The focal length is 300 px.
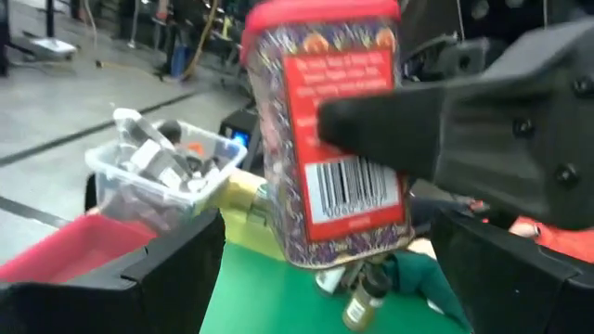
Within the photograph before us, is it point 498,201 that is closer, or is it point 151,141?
point 498,201

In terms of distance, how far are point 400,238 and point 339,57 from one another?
0.071 m

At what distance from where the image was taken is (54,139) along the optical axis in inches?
87.16

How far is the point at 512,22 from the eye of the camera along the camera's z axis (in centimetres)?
14.5

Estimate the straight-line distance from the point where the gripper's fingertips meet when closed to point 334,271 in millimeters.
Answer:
466

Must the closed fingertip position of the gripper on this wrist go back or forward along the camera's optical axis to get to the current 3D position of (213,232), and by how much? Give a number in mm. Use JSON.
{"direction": "back", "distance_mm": 18}

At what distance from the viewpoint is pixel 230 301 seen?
0.480 meters

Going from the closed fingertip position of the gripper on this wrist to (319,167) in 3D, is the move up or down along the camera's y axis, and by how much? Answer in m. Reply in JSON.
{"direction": "up", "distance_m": 0.020}

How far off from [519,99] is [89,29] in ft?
22.158

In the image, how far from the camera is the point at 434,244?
0.103 m

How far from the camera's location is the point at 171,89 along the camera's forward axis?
4.142m

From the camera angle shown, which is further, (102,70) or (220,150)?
(102,70)

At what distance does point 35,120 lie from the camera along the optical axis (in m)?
2.355

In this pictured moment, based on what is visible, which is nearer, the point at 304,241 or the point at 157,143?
the point at 304,241

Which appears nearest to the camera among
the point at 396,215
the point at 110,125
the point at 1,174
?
the point at 396,215

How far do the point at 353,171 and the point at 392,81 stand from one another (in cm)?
3.5

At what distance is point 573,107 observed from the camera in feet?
0.274

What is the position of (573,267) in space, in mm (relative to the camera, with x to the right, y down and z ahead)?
(57, 20, 62)

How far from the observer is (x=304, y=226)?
4.22 inches

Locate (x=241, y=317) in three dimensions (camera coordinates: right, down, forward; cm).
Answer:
(-9.0, 22.9, 46.3)

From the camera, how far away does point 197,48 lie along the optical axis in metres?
4.413

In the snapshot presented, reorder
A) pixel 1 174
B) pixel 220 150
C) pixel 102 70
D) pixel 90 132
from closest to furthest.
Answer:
pixel 220 150 → pixel 1 174 → pixel 90 132 → pixel 102 70

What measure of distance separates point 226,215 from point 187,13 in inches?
166.41

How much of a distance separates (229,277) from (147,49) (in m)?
5.912

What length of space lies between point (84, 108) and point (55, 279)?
304.8 centimetres

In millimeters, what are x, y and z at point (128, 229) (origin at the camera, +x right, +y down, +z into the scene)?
(-261, 91, 454)

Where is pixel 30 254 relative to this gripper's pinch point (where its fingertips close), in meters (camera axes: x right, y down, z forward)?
(-0.347, 0.087, 0.261)
